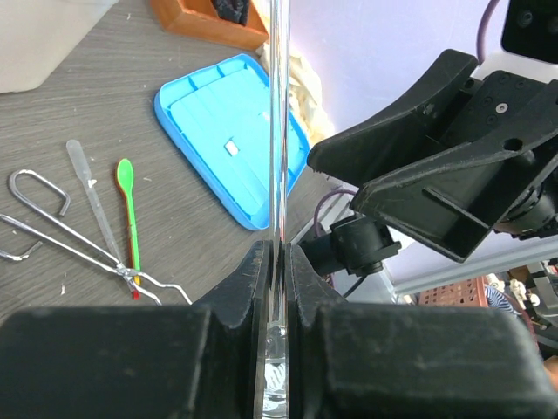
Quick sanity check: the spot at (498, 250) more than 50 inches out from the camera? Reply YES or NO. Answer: NO
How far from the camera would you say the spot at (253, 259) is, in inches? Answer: Around 4.8 inches
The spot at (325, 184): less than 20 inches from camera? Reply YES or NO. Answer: NO
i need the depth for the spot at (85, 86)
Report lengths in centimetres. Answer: Around 36.5 centimetres
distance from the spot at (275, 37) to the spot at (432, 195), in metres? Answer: Around 0.106 metres
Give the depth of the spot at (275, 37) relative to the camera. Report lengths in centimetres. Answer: Around 11.1 centimetres
